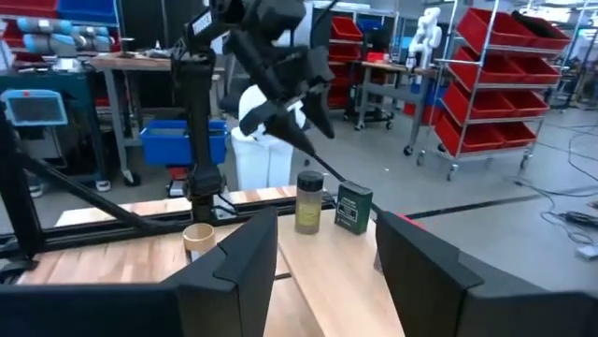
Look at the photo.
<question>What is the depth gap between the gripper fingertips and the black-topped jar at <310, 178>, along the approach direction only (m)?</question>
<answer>0.371 meters</answer>
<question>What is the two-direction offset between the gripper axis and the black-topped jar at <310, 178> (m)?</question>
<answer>0.006 meters to the right, 0.134 meters down</answer>
